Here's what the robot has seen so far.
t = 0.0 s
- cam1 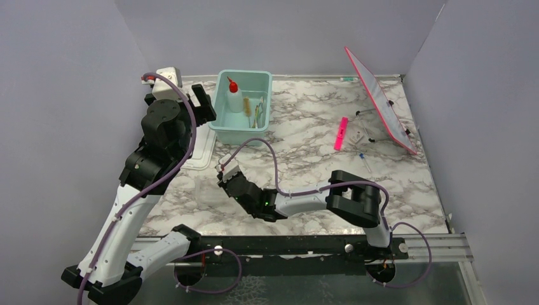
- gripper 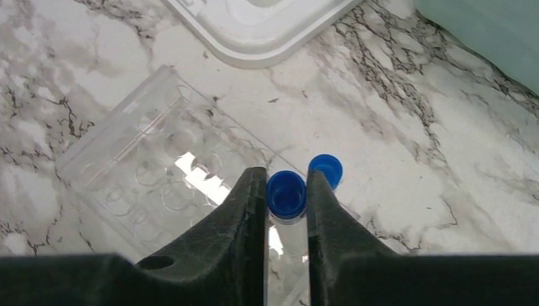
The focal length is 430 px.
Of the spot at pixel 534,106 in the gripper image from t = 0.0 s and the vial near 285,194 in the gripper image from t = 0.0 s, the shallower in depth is the vial near 285,194 in the gripper image from t = 0.0 s.
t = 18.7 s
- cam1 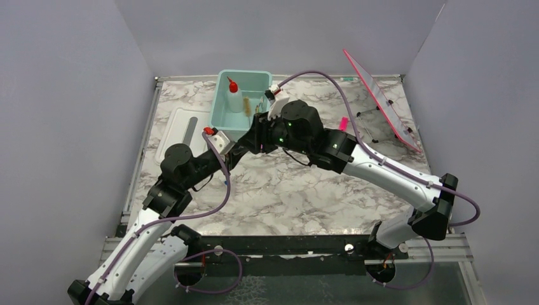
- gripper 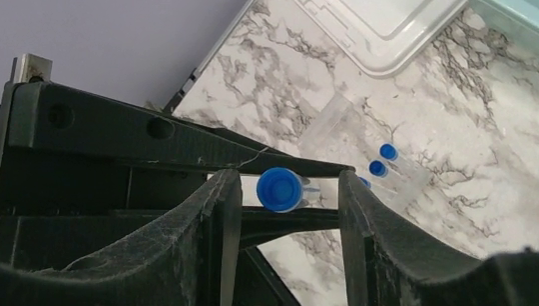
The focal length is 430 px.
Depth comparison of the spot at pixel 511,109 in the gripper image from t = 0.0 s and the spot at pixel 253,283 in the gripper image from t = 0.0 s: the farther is the spot at pixel 511,109 in the gripper image from t = 0.0 s.
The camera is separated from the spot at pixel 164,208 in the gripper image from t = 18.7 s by 0.186 m.
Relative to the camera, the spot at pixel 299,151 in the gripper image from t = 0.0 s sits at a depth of 0.254 m.
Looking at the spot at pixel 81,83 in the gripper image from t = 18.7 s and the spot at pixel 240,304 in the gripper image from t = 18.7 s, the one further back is the spot at pixel 81,83 in the gripper image from t = 18.7 s.
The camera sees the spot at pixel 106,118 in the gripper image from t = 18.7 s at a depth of 0.151 m.
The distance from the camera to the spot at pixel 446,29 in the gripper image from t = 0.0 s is 0.277 m.
